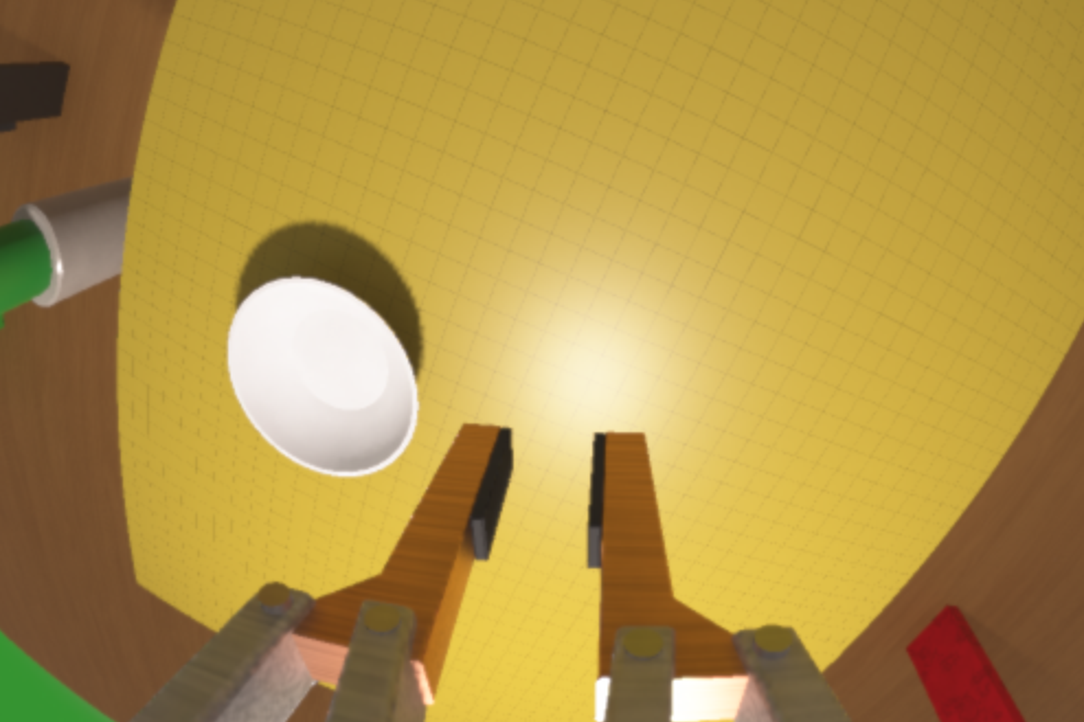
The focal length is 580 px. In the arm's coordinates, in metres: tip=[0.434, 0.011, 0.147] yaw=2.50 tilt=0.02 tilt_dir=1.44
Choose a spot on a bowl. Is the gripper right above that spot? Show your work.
Bowl: at (323, 376)
Going straight down, the gripper lands at: (591, 220)
Gap right in the picture ≈ -0.180 m
Gap up in the picture ≈ -0.111 m
Picture right, in the arm's axes = (cos(yaw), sin(yaw)) = (cos(2.50), sin(2.50)) = (-0.801, 0.598)
Picture up, in the arm's axes = (-sin(yaw), cos(yaw)) = (-0.598, -0.801)
Move = gap right × picture right + gap up × picture up = -0.180 × (-0.801, 0.598) + (-0.111) × (-0.598, -0.801) = (0.211, -0.019) m
Goal = tip + move = (0.434, 0.011) + (0.211, -0.019) = (0.645, -0.008) m
Length of the move = √(0.211² + (-0.019)²) = 0.212 m
Lined up (within 0.02 m)? 0.212 ≥ 0.02, so no
